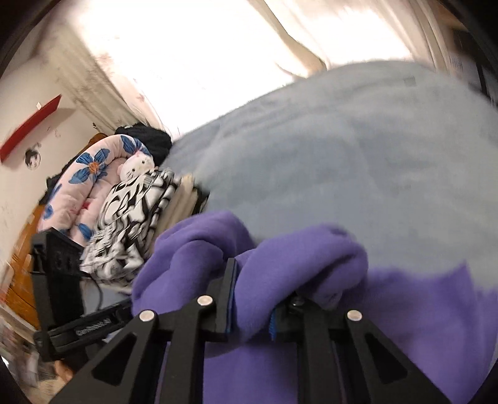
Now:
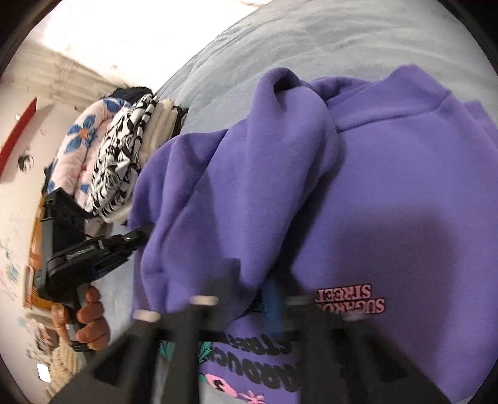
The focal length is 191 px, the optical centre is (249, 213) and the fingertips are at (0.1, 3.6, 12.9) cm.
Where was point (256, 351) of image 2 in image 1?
out of view
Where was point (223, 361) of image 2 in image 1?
out of view
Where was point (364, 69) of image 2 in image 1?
[417, 244]
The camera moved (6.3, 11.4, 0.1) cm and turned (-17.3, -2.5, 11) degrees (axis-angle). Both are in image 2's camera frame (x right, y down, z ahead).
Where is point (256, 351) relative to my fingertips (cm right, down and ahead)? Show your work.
Same point in image 1: out of view, so can't triangulate
Estimated depth ≈ 11.3 cm
Right of the camera ≈ 0.5 cm
Down from the camera ≈ 10.0 cm
From the fingertips = (right, down, depth) − fingertips = (0.5, 10.0, 11.3) − (0.1, 3.6, 12.9) = (0.4, 6.4, -1.6) cm
If I closed now, would that point be between the fingertips? no
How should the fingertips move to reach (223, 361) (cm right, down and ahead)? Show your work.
Same point in image 1: out of view, so can't triangulate
Estimated depth ≈ 12.3 cm
Right of the camera ≈ -2.1 cm
Down from the camera ≈ 12.4 cm
From the fingertips = (right, down, depth) − fingertips = (-2.1, 12.4, 12.3) − (0.1, 3.6, 12.9) = (-2.2, 8.8, -0.6) cm
If I closed now, would that point be between the fingertips? no
